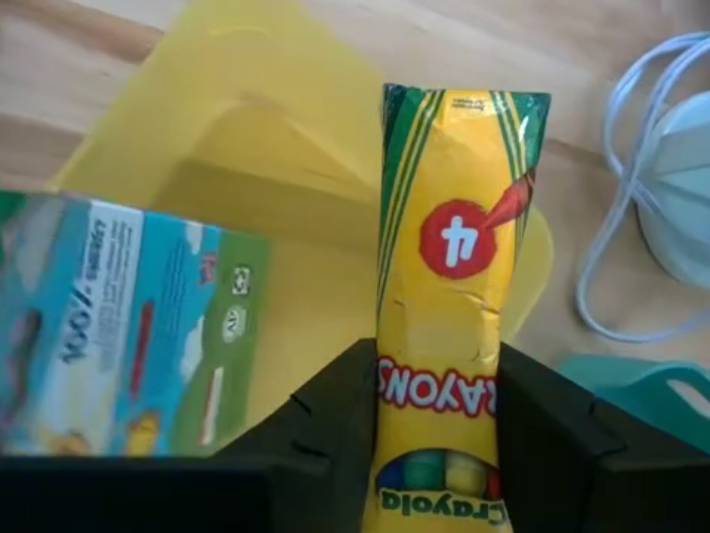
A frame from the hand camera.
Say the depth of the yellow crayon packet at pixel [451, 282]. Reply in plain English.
The depth is 80 millimeters.
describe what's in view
A black gripper is holding a narrow, mostly yellow packet with green ends in the middle of the view. Behind it on a light wooden surface are a yellow translucent item and a blue and green printed package on the left. On the right are a pale rounded object with a white cord and part of a teal item.
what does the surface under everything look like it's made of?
Light-colored wood
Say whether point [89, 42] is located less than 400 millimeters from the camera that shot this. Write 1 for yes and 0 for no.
1
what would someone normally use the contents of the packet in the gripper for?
They're for drawing and coloring.
